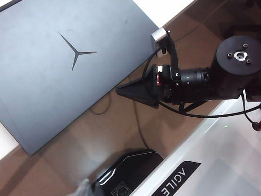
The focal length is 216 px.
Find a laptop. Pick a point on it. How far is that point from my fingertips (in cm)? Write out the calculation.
Where the fingertips would meet: pixel (91, 189), depth: about 9.5 cm
Laptop: pixel (52, 59), depth: about 40.4 cm
Forward = object depth - fingertip depth = 40.4 - 9.5 = 30.9 cm
Right of the fingertips: about -10.4 cm
Down from the fingertips: about -11.9 cm
Total distance = sqrt(forward^2 + right^2 + down^2) = sqrt(30.9^2 + (-10.4)^2 + (-11.9)^2) = 34.7 cm
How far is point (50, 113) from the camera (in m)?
0.375
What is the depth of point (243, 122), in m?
0.466
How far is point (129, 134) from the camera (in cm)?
120.3
